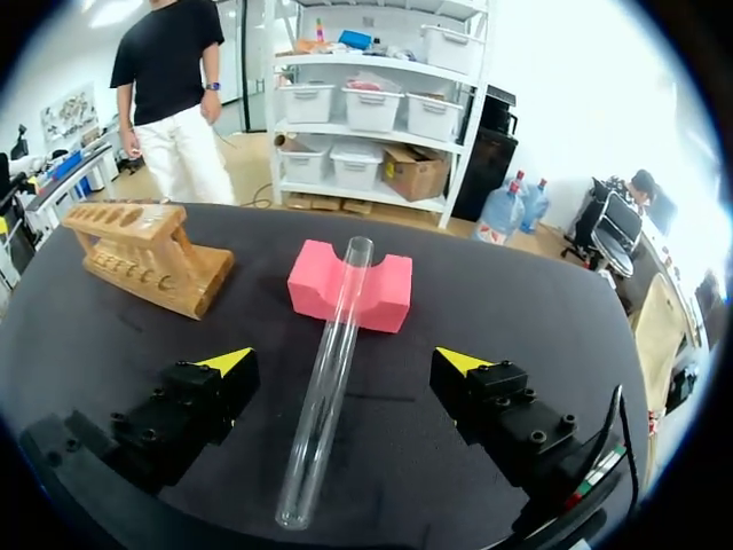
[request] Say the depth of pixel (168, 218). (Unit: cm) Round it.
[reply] 11 cm.
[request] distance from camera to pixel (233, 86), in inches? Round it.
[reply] 97 in.
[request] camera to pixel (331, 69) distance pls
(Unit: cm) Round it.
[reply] 126 cm.
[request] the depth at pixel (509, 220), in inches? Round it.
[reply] 47 in.
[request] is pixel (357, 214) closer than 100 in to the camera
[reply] Yes.
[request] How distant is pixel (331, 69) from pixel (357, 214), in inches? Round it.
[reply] 43 in.
